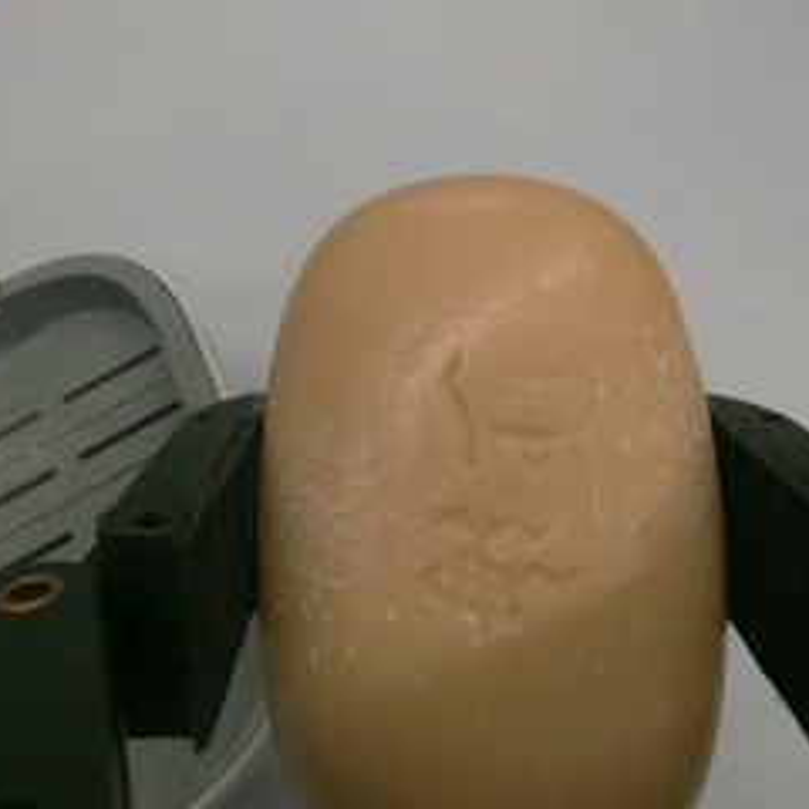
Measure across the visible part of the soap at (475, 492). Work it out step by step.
Physical size ≈ 5.1 cm
Edge pixels: (261, 492), (716, 492)
Size in pixels = 716 - 261 = 455 px
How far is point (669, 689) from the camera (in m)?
0.073
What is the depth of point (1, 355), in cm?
17.5
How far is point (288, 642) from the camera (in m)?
0.077
